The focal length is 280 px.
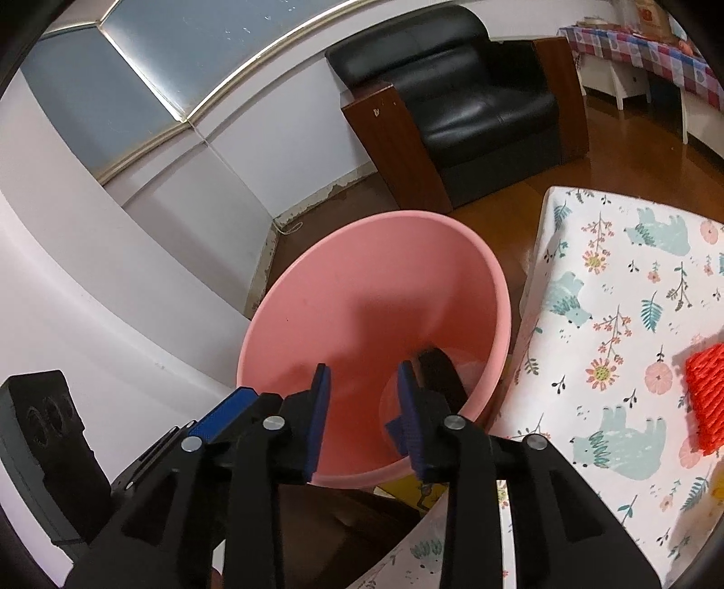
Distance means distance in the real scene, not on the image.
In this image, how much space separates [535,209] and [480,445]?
1.014 meters

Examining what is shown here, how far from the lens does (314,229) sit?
1.538m

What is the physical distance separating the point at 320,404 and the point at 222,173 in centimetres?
171.9

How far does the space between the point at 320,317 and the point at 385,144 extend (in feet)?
2.362

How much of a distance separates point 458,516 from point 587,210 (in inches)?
9.29

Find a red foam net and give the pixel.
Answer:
(706,399)

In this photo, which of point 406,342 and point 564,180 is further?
point 564,180

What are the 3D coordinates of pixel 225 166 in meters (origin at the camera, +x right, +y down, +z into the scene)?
(-0.850, -0.820, 1.431)

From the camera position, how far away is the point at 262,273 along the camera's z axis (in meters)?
1.458

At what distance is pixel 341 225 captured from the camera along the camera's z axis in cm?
140.4

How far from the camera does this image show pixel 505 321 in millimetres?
134

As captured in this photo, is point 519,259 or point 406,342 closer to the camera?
point 406,342

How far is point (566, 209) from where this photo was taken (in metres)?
0.177

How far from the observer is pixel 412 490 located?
29.8 cm

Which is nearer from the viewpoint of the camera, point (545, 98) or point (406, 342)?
point (406, 342)

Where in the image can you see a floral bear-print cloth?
[624,317]

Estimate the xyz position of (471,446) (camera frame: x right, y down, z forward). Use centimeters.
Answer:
(3.0, 4.1, 6.6)

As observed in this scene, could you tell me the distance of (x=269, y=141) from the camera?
139.1 cm

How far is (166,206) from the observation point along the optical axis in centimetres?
95.0
